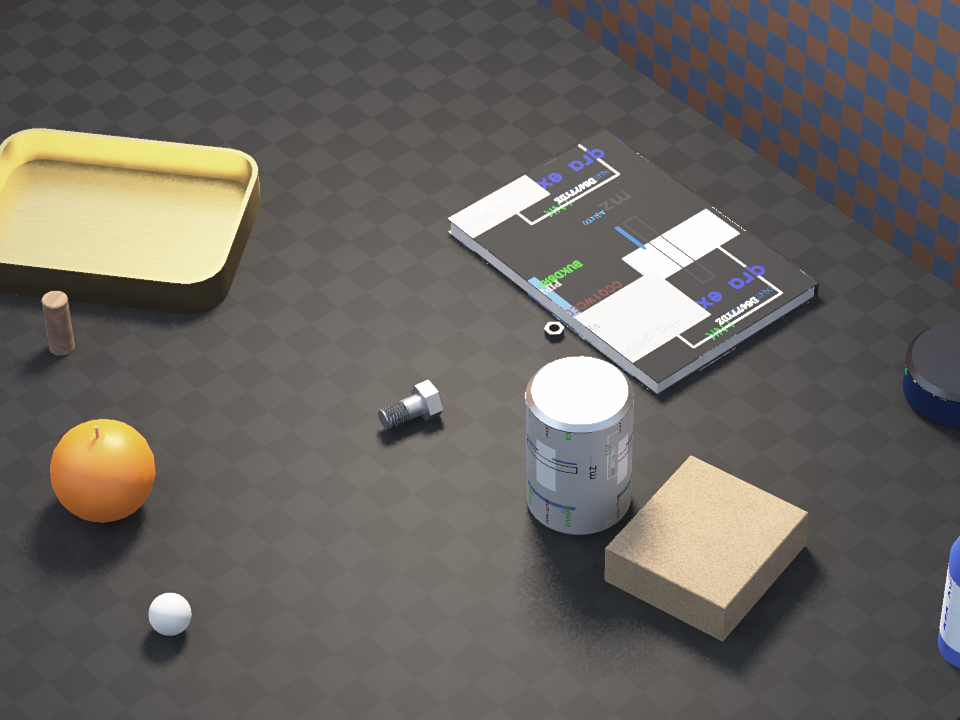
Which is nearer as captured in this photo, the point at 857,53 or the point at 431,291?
the point at 431,291

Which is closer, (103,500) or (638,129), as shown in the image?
(103,500)

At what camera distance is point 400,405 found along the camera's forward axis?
213.0 cm

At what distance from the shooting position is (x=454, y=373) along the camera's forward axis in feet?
7.150

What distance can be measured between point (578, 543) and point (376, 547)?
141mm

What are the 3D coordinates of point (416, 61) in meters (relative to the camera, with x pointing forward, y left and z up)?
(2.449, 0.053, 0.249)

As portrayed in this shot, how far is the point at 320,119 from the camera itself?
2.396 m

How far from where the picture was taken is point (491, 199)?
229.8 cm

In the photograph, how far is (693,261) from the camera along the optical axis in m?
2.242

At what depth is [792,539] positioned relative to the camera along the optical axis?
2.020 metres

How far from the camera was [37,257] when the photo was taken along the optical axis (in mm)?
2275

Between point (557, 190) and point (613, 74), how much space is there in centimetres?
17.2

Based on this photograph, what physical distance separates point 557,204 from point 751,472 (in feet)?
1.011

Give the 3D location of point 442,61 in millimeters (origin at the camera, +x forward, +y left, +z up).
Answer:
(2448, 31, 249)

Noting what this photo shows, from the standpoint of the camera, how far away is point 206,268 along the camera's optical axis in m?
2.263

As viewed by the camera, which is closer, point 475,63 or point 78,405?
point 78,405

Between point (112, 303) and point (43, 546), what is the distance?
0.249 m
